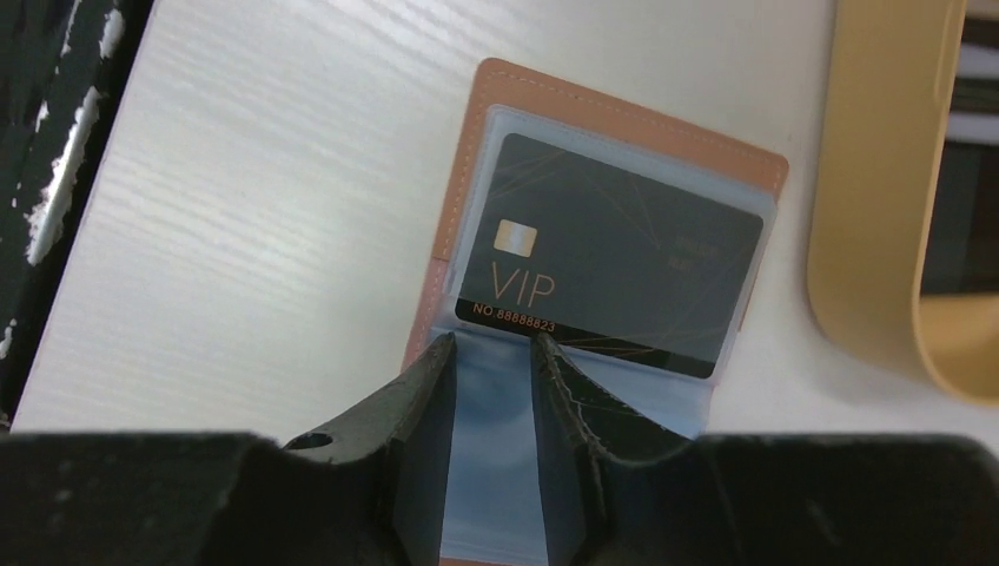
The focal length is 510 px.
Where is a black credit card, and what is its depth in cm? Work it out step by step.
Pixel: (612, 256)
Endpoints: (579, 347), (636, 175)
Apparent span = √((636 − 579)² + (347 − 175)²) = 181 px
True span ≈ 5.4 cm
Depth = focal length × true span ÷ apparent span = 510 × 5.4 ÷ 181 = 15.2 cm
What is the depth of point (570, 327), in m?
0.152
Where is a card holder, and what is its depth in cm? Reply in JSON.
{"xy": [538, 247], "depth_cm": 14.7}
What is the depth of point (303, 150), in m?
0.139
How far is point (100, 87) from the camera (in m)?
0.127
